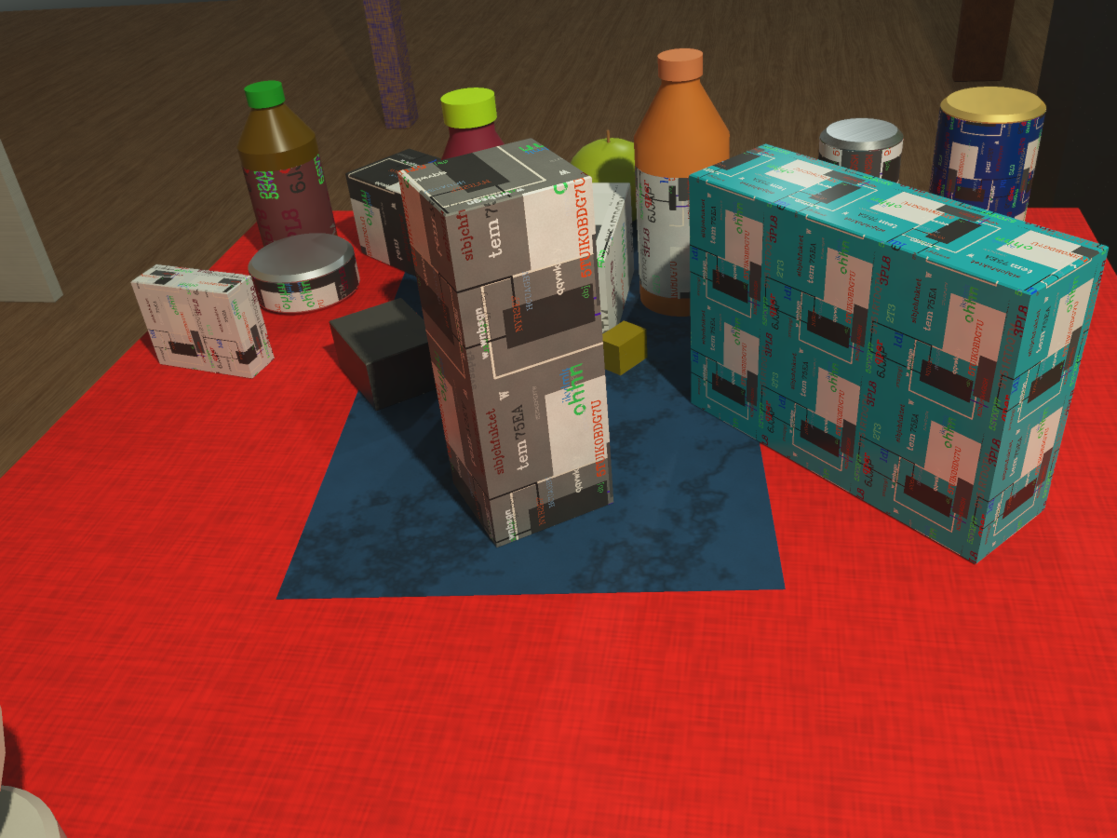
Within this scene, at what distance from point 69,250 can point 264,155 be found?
2236 mm

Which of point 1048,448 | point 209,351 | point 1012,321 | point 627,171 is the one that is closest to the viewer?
point 1012,321

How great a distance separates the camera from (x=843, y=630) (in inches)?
19.40

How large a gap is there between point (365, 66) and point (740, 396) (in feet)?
12.399

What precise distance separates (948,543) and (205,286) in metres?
0.506

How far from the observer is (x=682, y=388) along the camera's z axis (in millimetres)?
677

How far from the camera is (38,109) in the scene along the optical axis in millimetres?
3911

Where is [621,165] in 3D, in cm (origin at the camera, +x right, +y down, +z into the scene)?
(5.2, -21.1, 84.8)

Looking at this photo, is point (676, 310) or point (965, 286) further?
point (676, 310)

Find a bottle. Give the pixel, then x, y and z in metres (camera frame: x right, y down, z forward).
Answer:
[662,177], at (0.071, -0.166, 0.698)

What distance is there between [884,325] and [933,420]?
53 millimetres

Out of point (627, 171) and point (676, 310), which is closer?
point (676, 310)

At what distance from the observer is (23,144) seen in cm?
356.2

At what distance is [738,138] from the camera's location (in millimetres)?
3035

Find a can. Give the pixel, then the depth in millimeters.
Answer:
(988, 148), 748 millimeters

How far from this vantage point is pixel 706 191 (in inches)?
22.32

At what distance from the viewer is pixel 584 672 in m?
0.485

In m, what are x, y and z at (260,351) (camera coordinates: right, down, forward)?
(-0.216, -0.049, 0.737)

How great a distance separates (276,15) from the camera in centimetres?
490.5
